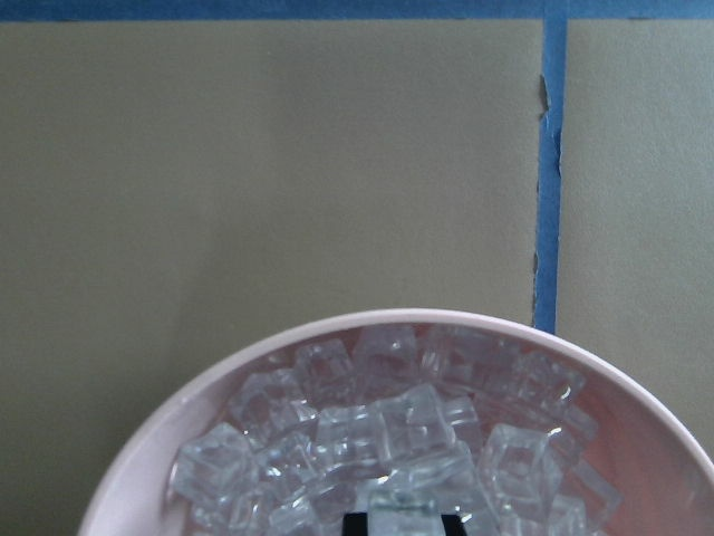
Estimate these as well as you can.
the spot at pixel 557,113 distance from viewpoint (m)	0.23
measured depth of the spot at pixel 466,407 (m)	0.18
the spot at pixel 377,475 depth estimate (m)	0.18
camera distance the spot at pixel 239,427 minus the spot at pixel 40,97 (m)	-0.04
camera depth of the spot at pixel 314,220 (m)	0.23
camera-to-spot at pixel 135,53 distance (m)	0.23
